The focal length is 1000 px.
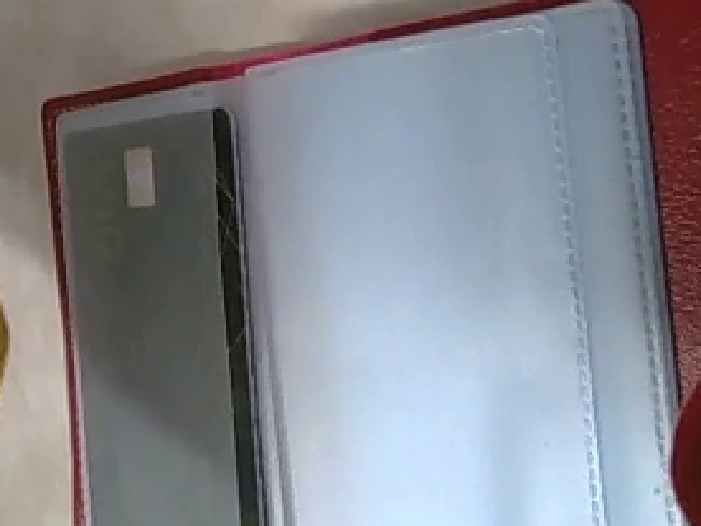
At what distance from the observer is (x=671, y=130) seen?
0.388 feet

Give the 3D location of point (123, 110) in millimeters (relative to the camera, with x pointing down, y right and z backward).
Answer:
(-30, -44, -191)

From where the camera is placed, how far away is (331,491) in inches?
6.45

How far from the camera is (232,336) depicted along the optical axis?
17.6cm

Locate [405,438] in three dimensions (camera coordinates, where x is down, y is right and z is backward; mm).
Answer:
(26, 8, -151)

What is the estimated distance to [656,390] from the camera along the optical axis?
12.3 cm

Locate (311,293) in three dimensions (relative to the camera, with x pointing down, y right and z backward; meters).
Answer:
(0.005, -0.006, -0.161)

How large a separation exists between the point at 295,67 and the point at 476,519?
74 mm

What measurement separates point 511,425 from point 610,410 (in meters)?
0.015

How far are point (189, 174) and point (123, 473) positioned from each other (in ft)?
0.220

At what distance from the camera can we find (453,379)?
14.4cm

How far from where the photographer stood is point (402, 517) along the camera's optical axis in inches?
6.06

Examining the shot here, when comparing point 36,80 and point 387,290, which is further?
point 36,80

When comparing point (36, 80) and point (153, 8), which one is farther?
point (36, 80)

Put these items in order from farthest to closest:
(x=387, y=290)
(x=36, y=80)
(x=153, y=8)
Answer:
1. (x=36, y=80)
2. (x=153, y=8)
3. (x=387, y=290)

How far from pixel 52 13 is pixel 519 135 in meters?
0.134

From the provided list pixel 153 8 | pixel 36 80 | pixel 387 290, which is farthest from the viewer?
pixel 36 80

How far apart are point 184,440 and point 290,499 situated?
2.9cm

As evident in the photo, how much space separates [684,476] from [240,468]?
10.1cm

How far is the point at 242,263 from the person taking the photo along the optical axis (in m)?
0.171

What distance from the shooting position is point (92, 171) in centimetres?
20.2

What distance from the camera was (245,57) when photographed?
17.8cm
